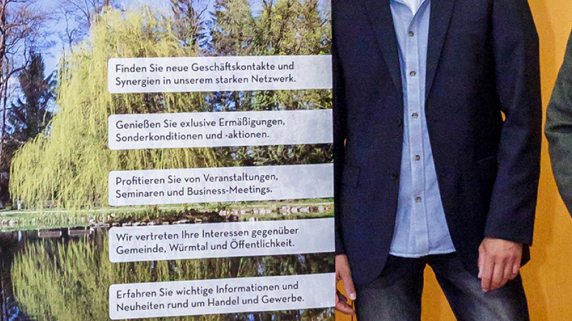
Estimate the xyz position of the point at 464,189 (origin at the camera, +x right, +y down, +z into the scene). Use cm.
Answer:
(46, 8, 242)

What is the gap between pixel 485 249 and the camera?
2410 millimetres

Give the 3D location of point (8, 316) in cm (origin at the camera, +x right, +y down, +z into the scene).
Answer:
(-72, 40, 232)

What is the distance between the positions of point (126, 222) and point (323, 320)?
24.4 inches

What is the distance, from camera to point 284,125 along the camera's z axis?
99.0 inches

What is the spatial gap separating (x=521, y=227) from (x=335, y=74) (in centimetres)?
65

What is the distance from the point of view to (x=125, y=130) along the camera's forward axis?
7.88ft

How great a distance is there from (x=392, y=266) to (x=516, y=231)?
34 centimetres

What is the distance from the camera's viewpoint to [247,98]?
2.50 metres

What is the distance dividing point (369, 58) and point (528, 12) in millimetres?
445

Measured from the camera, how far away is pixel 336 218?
2.57 meters

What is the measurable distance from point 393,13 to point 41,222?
1.10m

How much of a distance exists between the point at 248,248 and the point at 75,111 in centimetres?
60

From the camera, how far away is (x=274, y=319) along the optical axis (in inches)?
99.3

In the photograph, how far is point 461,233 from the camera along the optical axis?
2417mm

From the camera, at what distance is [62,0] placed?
2.34 m

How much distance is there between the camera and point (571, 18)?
9.96ft

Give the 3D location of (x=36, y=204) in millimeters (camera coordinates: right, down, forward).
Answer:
(-648, 115, 2325)
